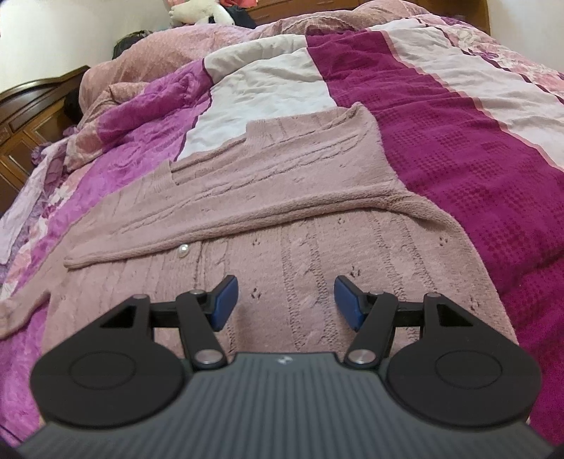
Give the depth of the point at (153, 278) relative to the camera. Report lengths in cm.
22.1 centimeters

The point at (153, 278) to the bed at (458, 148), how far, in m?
0.338 meters

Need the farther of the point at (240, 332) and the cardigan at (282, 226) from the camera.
The cardigan at (282, 226)

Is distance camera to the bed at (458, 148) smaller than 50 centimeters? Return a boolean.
True

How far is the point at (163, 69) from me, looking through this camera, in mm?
904 millimeters

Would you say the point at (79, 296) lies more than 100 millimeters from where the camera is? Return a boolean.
True

